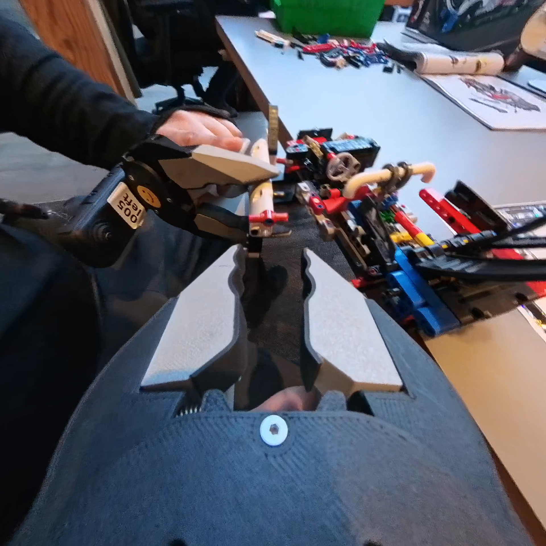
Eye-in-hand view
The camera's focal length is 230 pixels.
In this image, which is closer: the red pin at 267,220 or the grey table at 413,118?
The red pin.
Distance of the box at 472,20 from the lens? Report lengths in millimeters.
619 mm.
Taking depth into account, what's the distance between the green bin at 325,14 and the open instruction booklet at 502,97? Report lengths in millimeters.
505 mm.
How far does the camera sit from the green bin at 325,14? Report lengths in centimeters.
62.2 cm.
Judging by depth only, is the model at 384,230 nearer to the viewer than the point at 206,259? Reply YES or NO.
YES.
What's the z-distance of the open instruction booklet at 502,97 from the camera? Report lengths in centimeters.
44.1 cm.
